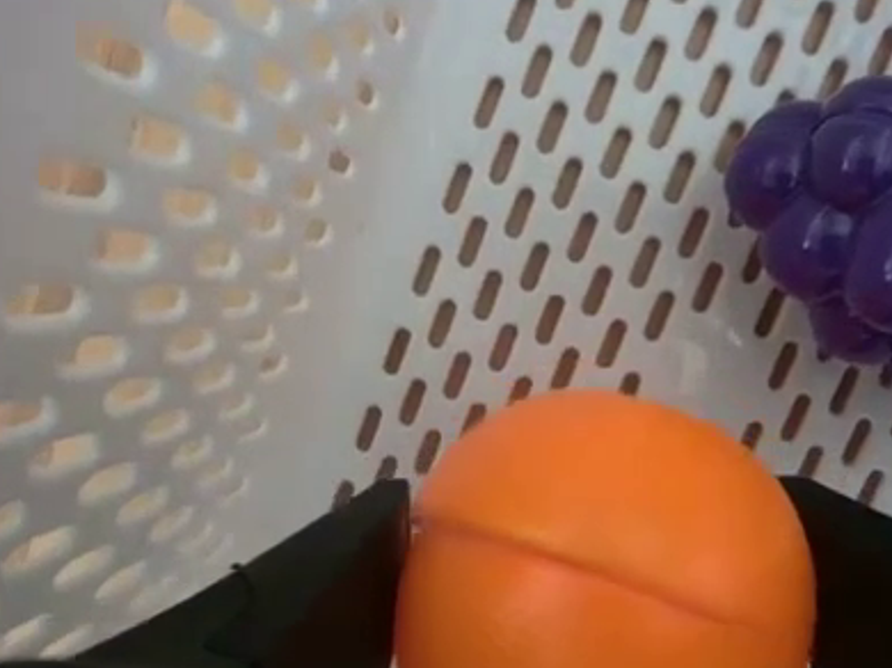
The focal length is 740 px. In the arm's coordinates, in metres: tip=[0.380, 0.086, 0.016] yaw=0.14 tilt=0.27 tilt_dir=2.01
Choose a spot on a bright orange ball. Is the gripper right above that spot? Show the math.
Bright orange ball: at (600, 600)
Spot straight below the gripper: (589, 503)
Offset right in the image ≈ 0.001 m
Offset up in the image ≈ 0.000 m
Image right, in the arm's axes = (cos(yaw), sin(yaw)) = (cos(0.14), sin(0.14)) = (0.990, 0.140)
Image up, in the arm's axes = (-sin(yaw), cos(yaw)) = (-0.140, 0.990)
Move = offset right × image right + offset up × image up = 0.001 × (0.990, 0.140) + 0.000 × (-0.140, 0.990) = (0.001, 0.000) m
Target = tip + move = (0.380, 0.086) + (0.001, 0.000) = (0.381, 0.086) m
Length of the move = √(0.001² + 0.000²) = 0.001 m
Lined up (within 0.02 m)? 0.001 < 0.02, so yes
